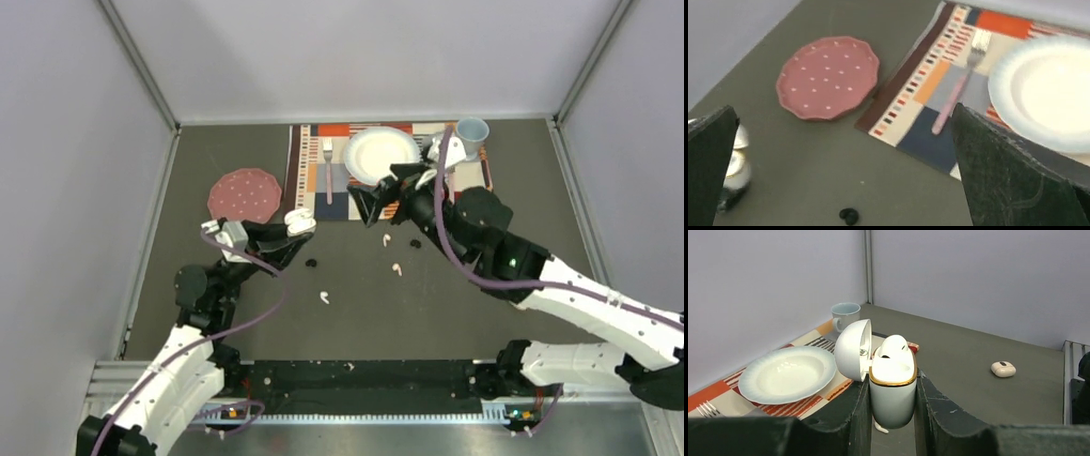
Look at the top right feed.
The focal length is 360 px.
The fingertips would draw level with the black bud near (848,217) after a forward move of 3.2 inches.
